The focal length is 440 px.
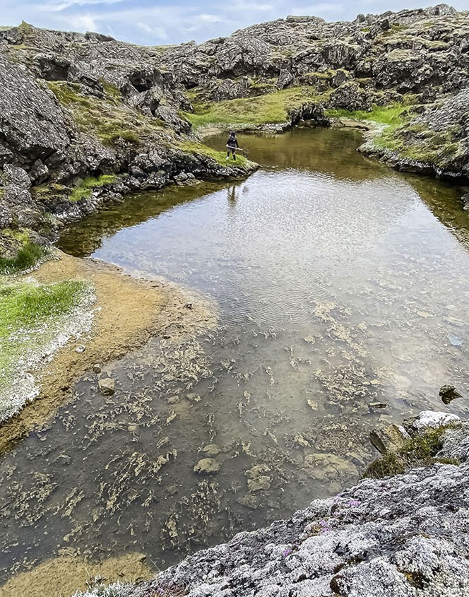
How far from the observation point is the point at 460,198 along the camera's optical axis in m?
44.2

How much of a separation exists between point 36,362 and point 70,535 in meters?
8.91

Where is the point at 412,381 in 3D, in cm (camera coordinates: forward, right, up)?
(1827, 747, -356)

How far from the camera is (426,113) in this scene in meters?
67.4

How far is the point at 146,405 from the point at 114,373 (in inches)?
109

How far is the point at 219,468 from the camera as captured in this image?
1412 centimetres

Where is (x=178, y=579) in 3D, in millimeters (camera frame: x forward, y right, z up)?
(8443, -1164, -5830)

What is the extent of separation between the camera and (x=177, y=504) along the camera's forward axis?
503 inches

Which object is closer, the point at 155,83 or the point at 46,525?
the point at 46,525

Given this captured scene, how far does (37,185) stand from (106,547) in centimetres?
3483

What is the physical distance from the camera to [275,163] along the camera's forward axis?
2386 inches

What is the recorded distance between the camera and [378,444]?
1489 centimetres

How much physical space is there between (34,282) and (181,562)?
1997 cm

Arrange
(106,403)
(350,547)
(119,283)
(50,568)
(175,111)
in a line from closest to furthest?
(350,547) < (50,568) < (106,403) < (119,283) < (175,111)

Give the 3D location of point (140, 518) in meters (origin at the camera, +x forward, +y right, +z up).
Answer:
(12.37, -2.81, -6.57)

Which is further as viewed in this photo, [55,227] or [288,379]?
[55,227]

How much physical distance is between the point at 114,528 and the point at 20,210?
26.8m

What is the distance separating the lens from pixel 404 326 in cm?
2237

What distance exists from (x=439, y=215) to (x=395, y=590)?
39408 mm

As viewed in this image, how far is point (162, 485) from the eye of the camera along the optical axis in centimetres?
1344

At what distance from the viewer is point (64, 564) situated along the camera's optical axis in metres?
11.1

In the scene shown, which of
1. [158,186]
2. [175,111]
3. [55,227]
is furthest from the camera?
[175,111]

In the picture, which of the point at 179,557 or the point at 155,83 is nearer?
the point at 179,557
